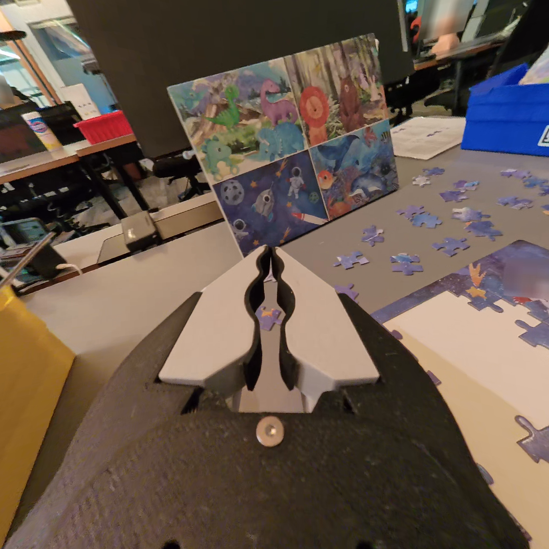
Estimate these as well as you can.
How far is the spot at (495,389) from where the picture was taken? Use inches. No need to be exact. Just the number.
7

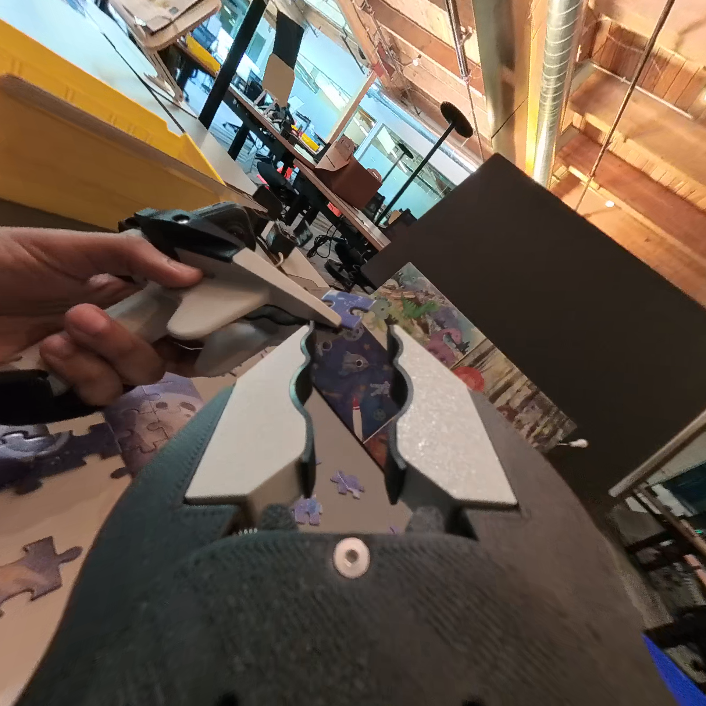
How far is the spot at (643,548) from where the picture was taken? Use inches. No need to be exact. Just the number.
129

